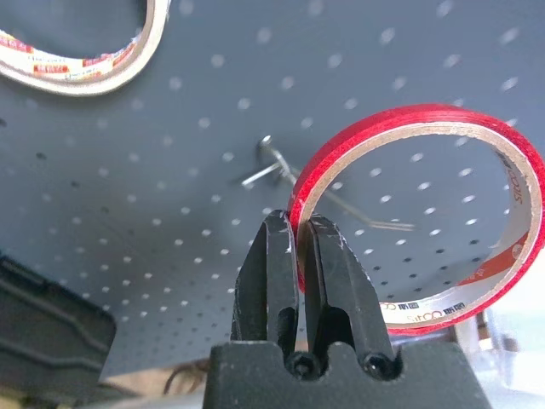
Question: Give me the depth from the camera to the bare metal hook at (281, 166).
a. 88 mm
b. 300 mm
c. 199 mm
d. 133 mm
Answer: c

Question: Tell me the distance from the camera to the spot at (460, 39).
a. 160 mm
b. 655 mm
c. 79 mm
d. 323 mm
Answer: a

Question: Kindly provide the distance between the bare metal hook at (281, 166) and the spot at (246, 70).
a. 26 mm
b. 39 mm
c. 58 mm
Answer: c

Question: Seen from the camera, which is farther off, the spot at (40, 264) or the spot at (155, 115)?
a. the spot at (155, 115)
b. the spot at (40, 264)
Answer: b

